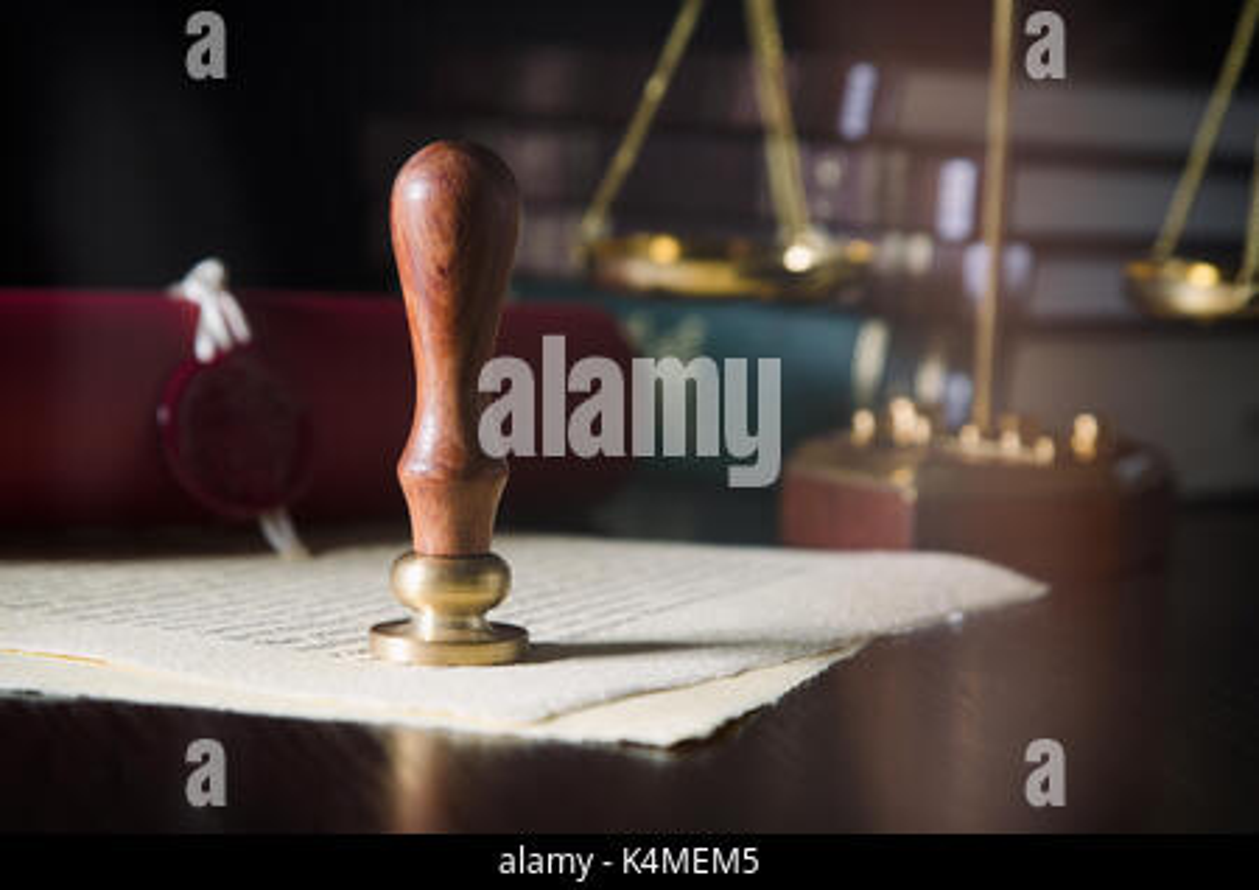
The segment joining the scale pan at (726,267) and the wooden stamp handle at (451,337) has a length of 21 cm.
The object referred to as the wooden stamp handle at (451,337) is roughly 7 cm long.
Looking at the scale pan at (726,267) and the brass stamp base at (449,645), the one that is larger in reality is the scale pan.
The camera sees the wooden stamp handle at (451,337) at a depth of 45 cm.
